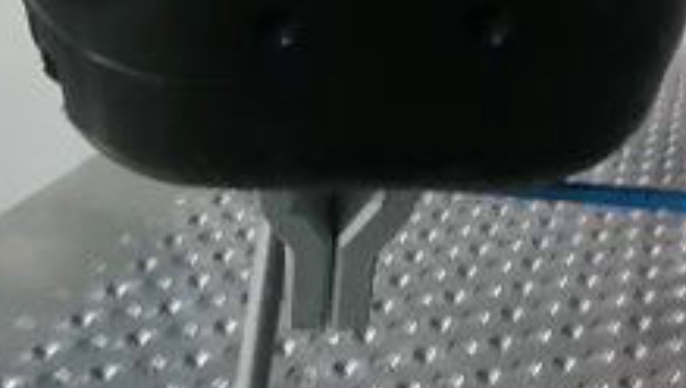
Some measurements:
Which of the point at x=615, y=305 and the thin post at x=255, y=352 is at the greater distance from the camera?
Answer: The point at x=615, y=305 is the more distant one.
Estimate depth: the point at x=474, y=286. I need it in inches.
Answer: It's roughly 13.6 inches from the lens.
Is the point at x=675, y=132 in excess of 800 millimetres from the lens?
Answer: No.
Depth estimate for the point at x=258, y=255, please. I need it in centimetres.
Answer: Looks like 22.2 centimetres.
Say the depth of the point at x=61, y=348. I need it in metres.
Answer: It's about 0.276 metres away.
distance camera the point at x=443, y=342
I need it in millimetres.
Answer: Its depth is about 310 millimetres.
